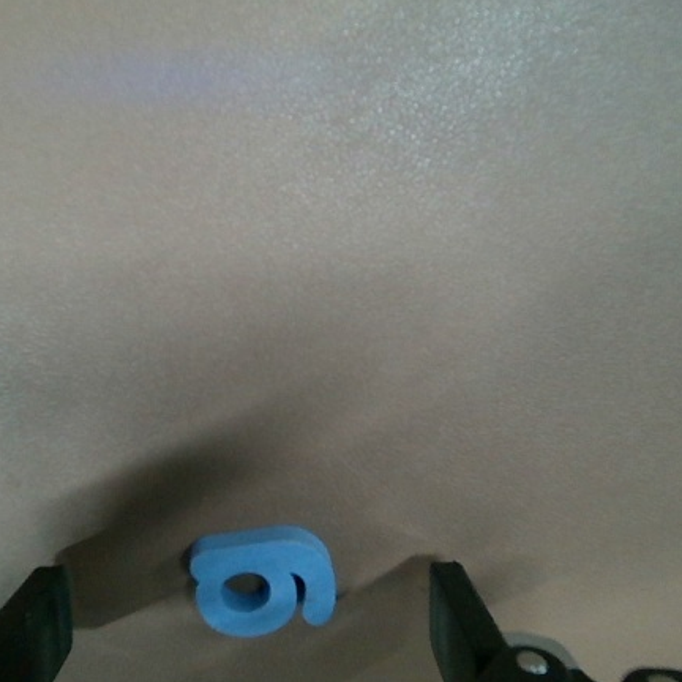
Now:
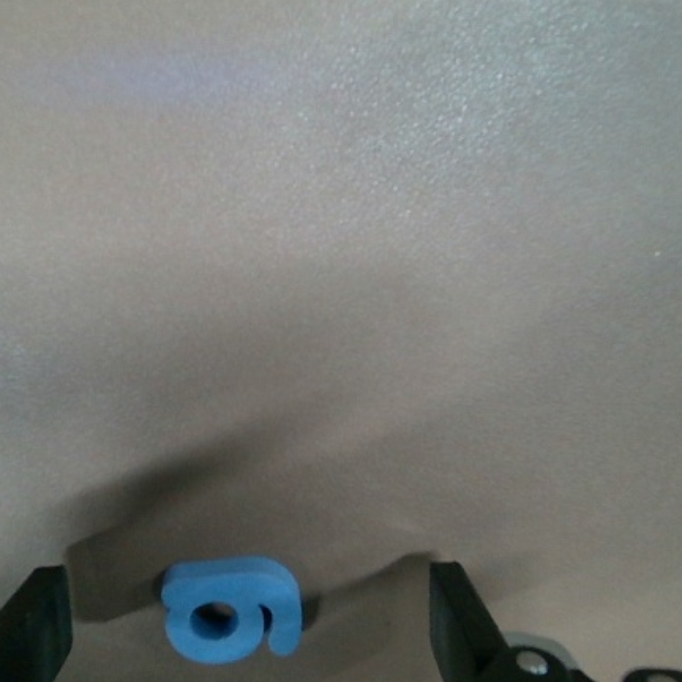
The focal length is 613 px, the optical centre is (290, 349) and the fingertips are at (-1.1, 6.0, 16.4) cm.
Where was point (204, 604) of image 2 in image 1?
[235, 575]
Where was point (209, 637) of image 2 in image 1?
[241, 608]
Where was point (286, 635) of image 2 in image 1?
[320, 604]
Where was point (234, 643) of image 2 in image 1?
[267, 613]
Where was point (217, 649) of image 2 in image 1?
[250, 621]
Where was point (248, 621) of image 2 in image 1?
[281, 590]
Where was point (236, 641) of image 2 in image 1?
[269, 612]
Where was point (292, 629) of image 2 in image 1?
[326, 598]
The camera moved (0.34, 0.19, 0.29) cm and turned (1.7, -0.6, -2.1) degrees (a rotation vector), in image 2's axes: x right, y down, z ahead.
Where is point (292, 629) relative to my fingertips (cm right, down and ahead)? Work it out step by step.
In image 1: (326, 598)
Lens distortion: too large to triangulate
Estimated depth ≈ 14.7 cm
Right of the camera = (x - centre x) * depth / focal length = (292 - 290) * 14.7 / 613 = 0.0 cm
Down from the camera = (y - centre y) * depth / focal length = (629 - 349) * 14.7 / 613 = 6.7 cm
From the fingertips = (right, down, depth) - fingertips = (0.0, 6.7, 14.7) - (-1.1, 6.0, 16.4) = (1.1, 0.7, -1.7) cm
If I closed now, would that point be between the fingertips? yes
